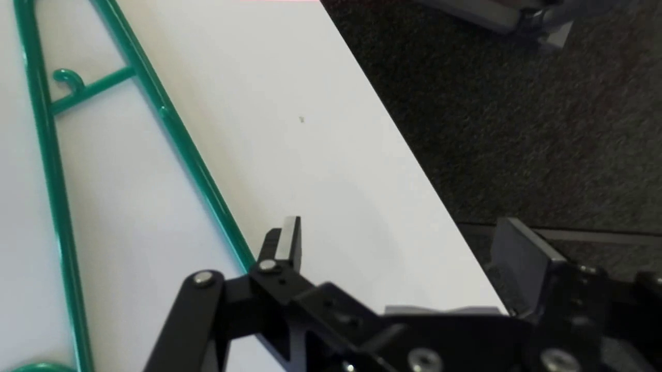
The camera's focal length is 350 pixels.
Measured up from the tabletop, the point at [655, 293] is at 107 mm.
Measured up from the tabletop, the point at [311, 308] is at 113 mm.
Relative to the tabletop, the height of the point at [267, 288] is 96 mm.
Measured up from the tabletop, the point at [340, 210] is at 0 mm.
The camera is 196 mm above the tabletop.
